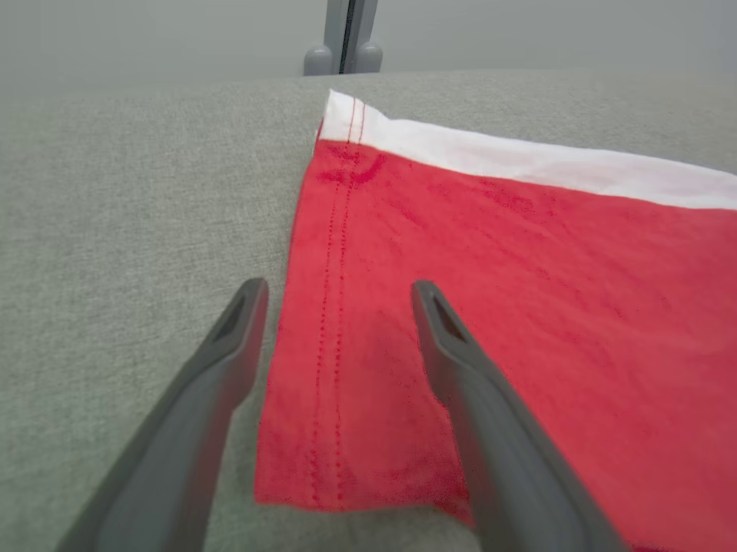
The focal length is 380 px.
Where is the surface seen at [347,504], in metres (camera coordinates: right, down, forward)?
(-0.006, 0.061, 0.102)

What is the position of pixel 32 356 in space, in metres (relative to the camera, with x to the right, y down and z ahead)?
(-0.105, 0.025, 0.110)

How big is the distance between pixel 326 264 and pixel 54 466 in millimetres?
99

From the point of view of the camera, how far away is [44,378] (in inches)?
4.23

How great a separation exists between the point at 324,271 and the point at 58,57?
474 mm

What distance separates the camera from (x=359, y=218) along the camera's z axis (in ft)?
0.504

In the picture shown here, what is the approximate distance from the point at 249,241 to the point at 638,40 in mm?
854

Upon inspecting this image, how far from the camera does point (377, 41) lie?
1.706ft

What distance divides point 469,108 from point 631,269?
0.444ft

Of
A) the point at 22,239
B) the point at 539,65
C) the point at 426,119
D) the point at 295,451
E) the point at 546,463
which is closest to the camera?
the point at 546,463

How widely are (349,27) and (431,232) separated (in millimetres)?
481

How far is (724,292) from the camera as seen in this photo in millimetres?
158

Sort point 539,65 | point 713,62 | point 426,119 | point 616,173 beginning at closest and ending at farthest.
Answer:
point 616,173 → point 426,119 → point 539,65 → point 713,62

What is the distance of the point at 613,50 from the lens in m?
0.667

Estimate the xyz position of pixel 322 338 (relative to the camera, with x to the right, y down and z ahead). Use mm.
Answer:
(-15, 20, 124)

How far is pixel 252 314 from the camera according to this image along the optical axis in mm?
86

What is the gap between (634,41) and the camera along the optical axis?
66.3 centimetres

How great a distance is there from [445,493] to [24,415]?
122mm

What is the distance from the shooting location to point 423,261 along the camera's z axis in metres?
0.146

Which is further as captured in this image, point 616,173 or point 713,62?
point 713,62

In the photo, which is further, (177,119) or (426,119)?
(426,119)

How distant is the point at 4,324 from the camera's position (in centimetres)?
11.4

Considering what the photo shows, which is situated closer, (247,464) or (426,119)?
(247,464)
